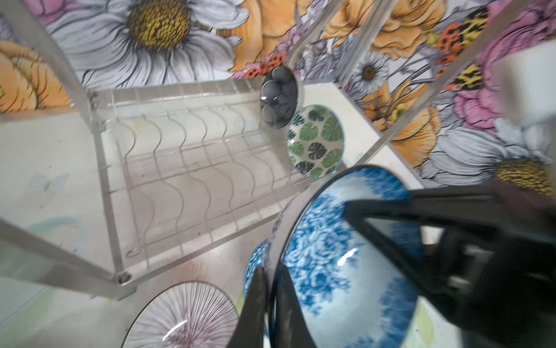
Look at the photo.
Query: If you measured straight from point x=258, y=68 to point x=85, y=60 with a ruler, what would you get?
Result: They're about 35.4 centimeters apart.
Query: How much distance separates the camera from point x=338, y=134?
Result: Roughly 34.1 centimeters.
Query: Please report the distance between the lens and point x=457, y=97.
Result: I'd say 47.8 centimeters.
